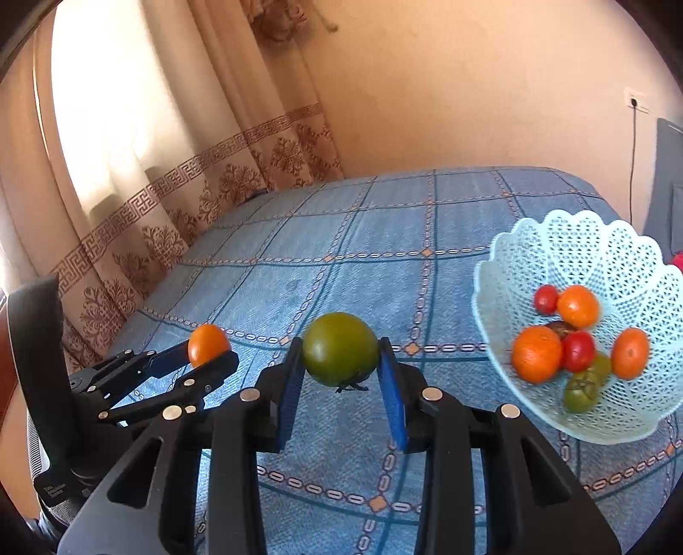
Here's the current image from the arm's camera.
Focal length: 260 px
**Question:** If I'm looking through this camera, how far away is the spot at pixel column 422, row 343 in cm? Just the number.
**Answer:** 21.2

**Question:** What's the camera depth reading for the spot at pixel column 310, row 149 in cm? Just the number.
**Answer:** 107.8

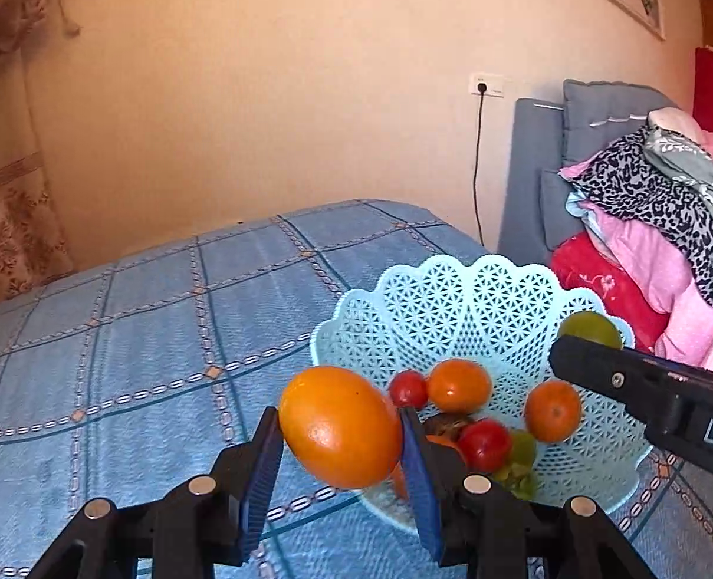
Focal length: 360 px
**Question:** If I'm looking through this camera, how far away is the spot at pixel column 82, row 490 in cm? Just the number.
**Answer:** 16.6

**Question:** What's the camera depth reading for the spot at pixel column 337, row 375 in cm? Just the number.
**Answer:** 11.2

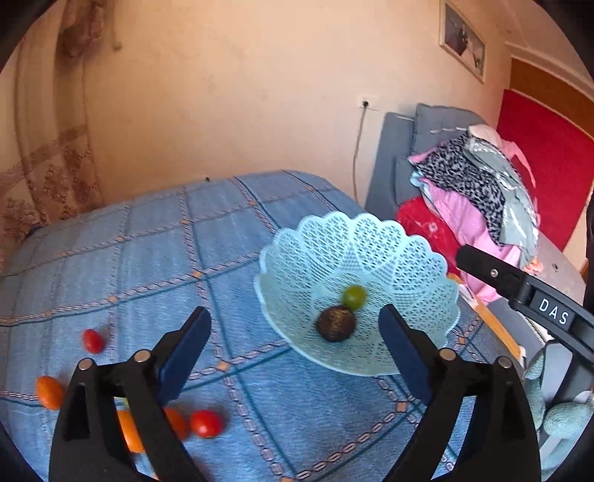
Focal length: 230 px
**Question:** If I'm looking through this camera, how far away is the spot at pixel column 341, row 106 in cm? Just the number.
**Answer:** 114.2

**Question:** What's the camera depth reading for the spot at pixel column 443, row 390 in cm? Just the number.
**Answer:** 4.8

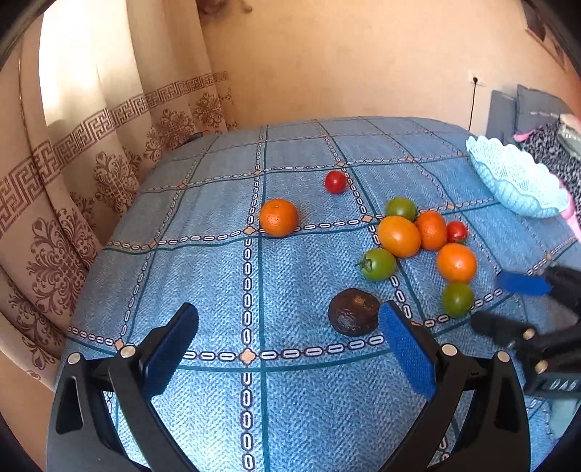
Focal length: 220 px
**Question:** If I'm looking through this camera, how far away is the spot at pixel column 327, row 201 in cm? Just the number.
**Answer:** 26.5

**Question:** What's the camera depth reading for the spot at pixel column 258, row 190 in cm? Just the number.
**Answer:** 29.0

